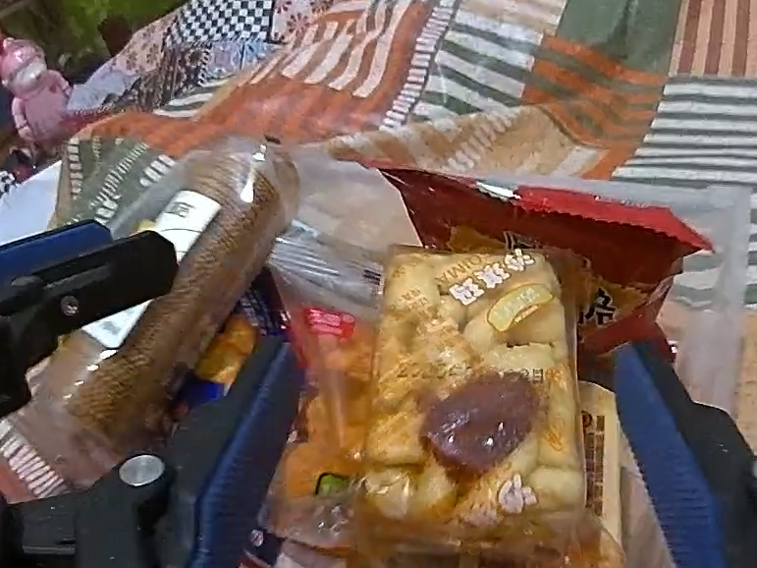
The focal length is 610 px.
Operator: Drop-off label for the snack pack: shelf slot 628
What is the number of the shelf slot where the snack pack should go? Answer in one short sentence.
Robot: The snack pack should go in shelf slot 628.
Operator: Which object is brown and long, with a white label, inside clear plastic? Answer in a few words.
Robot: A wrapped brown cylindrical roll
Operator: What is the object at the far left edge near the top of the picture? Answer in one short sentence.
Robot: It is a pink figurine or toy.
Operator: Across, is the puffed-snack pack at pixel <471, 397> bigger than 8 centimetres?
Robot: No.
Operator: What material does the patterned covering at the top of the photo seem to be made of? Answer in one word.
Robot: Fabric
